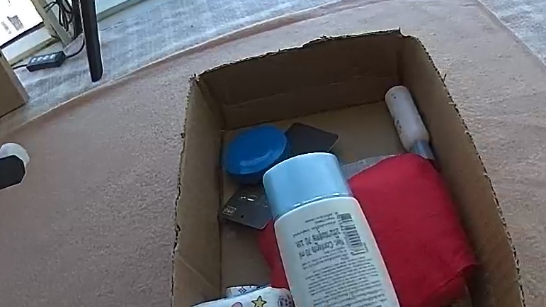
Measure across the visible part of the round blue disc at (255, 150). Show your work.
Physical size ≈ 4.9 cm
Endpoints: (230, 176), (278, 129)
Size in the image = sqrt((278 - 230)^2 + (176 - 129)^2) = 67 px
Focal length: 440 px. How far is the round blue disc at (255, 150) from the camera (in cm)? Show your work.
Depth = focal length * physical size / size in the image = 440 * 4.9 / 67 = 32.2 cm
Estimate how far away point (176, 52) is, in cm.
43.3
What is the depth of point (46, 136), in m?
0.421
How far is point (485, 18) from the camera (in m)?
0.362
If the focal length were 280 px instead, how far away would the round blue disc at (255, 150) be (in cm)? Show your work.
Depth = focal length * physical size / size in the image = 280 * 4.9 / 67 = 20.5 cm
